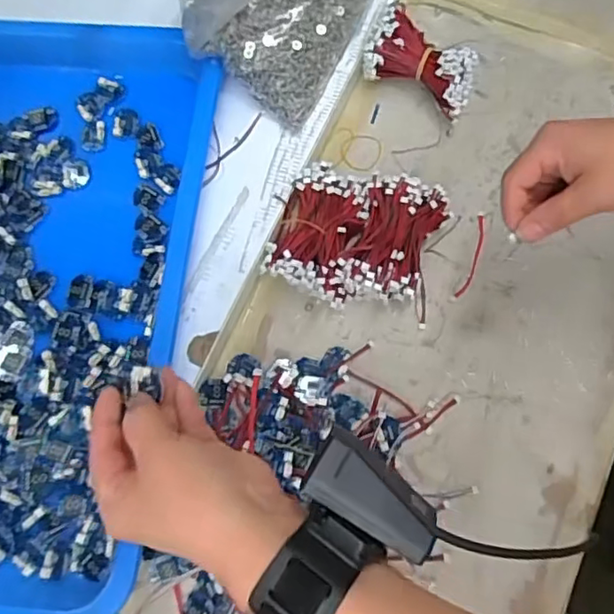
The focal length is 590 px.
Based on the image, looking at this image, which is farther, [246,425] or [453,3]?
[453,3]

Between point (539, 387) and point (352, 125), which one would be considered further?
point (352, 125)

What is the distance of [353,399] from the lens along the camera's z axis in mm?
497

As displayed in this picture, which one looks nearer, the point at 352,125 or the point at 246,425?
the point at 246,425

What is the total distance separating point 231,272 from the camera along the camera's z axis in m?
0.504

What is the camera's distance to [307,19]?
1.548 feet

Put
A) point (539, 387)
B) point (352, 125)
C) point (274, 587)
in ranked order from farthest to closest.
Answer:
point (352, 125)
point (539, 387)
point (274, 587)

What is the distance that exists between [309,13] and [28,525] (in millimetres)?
456

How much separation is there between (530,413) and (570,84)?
1.012ft

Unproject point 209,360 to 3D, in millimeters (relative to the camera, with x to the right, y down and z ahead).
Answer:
(-78, 42, 499)

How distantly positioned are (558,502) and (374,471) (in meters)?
0.247

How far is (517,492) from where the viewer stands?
47.1cm

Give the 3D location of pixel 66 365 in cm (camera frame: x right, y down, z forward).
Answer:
(-18.9, 4.4, 49.6)

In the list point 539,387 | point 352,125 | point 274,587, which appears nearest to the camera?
point 274,587

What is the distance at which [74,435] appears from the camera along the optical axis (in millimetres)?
485

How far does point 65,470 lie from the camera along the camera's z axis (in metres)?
0.483

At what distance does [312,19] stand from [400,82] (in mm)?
112

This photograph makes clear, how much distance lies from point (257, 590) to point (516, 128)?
430 millimetres

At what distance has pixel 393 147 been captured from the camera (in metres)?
0.532

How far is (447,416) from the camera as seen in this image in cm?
48.8

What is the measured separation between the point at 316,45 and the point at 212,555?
0.388 m

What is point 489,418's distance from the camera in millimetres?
485

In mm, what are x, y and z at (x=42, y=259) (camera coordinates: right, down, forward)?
(-223, -43, 521)
